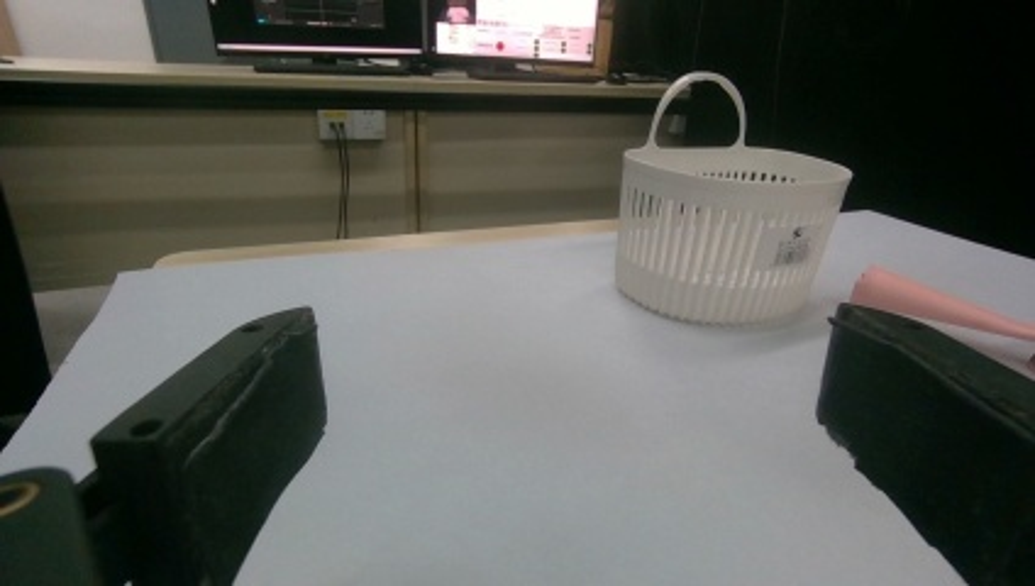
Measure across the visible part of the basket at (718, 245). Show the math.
Physical span ≈ 14.1 cm
Edge pixels: (624, 170), (826, 243)
Apparent span = sqrt((826 - 624)^2 + (243 - 170)^2) = 215 px
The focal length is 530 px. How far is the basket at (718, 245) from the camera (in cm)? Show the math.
Depth = focal length * physical span / apparent span = 530 * 14.1 / 215 = 34.8 cm
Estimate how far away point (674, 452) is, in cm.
24.4
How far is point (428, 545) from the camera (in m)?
0.193
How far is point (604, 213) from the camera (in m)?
1.827
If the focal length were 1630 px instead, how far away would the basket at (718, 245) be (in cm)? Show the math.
Depth = focal length * physical span / apparent span = 1630 * 14.1 / 215 = 106.9 cm
